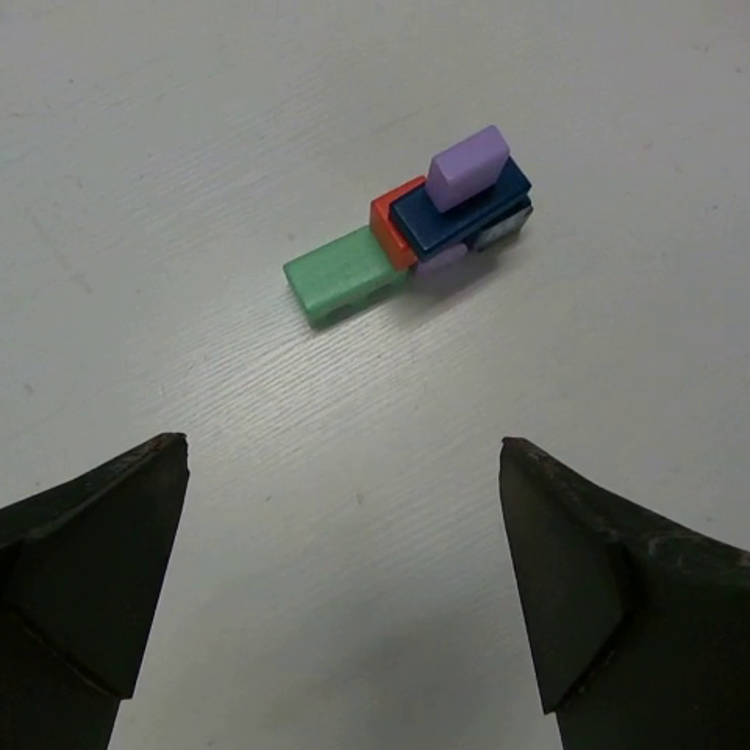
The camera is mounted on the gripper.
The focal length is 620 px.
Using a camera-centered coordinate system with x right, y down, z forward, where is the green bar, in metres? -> -0.007, -0.058, 0.318
